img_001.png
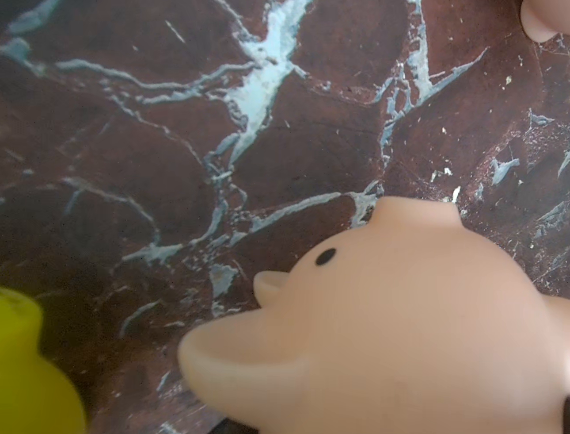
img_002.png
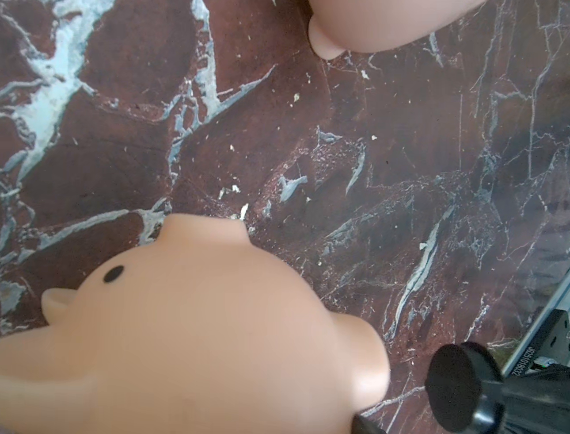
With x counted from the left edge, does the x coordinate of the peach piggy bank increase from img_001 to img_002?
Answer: No
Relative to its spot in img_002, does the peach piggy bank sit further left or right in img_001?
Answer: Right
